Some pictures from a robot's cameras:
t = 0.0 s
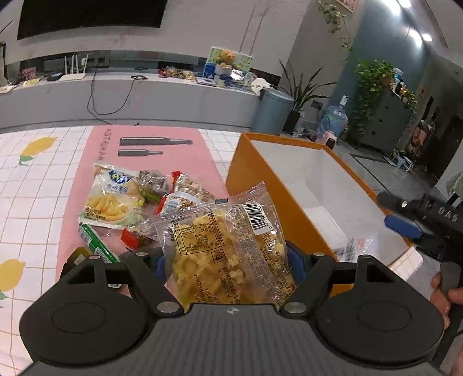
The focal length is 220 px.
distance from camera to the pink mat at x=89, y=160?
0.35 m
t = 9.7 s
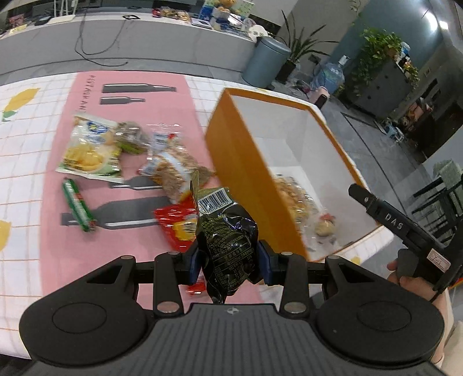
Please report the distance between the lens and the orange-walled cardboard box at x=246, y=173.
0.28 m
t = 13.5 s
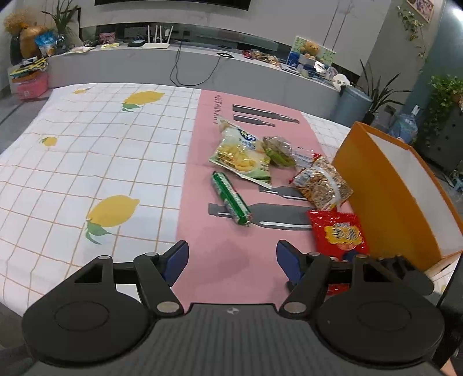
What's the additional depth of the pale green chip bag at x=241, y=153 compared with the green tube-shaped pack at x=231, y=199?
0.06 m
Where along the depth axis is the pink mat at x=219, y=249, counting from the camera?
0.24 m
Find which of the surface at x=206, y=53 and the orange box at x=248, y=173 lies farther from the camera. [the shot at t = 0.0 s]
the surface at x=206, y=53
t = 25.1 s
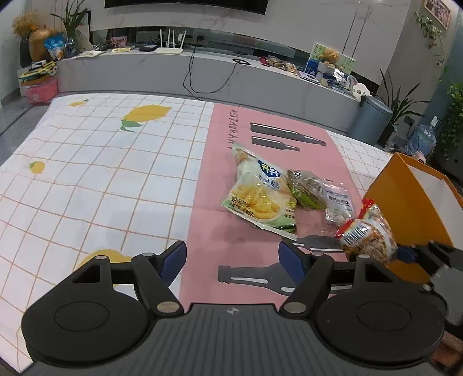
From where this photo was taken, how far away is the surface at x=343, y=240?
0.20 m
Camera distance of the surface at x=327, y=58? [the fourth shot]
1.28 m
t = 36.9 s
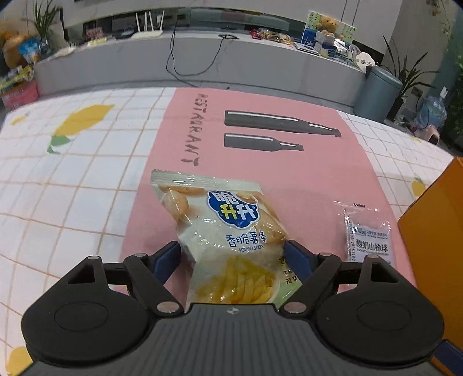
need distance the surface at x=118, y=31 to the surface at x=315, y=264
1.68 m
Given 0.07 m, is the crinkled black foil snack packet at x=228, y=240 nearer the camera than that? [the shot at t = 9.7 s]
nope
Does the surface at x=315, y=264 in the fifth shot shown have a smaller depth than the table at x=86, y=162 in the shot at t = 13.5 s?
yep
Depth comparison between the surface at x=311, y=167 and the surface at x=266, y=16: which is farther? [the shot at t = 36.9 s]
the surface at x=266, y=16
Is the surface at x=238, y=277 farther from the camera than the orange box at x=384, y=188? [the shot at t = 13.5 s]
nope
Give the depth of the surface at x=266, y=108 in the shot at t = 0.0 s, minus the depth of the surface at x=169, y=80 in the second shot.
1.05 m
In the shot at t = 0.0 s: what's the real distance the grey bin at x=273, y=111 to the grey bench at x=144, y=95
0.92 m
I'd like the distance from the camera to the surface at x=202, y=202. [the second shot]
0.14 m
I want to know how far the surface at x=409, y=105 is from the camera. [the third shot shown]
1.63 m
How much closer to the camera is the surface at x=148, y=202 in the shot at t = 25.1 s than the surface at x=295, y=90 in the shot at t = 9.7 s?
1.57 m
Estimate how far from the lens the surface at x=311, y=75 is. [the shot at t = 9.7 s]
2.06 m
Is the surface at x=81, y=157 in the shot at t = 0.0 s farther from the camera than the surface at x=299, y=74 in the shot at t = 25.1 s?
nope
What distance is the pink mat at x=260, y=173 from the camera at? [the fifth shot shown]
0.22 m
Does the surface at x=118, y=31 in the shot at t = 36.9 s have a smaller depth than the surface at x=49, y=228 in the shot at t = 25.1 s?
nope
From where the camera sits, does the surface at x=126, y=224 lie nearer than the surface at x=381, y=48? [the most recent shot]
yep
